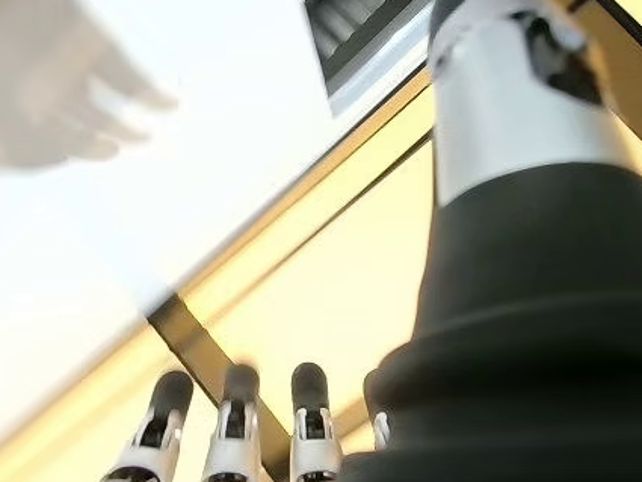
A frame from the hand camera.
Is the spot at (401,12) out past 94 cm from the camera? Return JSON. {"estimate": false}
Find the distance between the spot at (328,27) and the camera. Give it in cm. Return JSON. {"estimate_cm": 41.8}
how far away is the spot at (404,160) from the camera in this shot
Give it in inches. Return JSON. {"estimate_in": 22.5}
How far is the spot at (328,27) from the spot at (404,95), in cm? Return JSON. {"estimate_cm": 17.2}
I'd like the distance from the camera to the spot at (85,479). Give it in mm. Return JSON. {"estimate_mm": 613}
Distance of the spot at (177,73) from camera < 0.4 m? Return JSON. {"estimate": true}
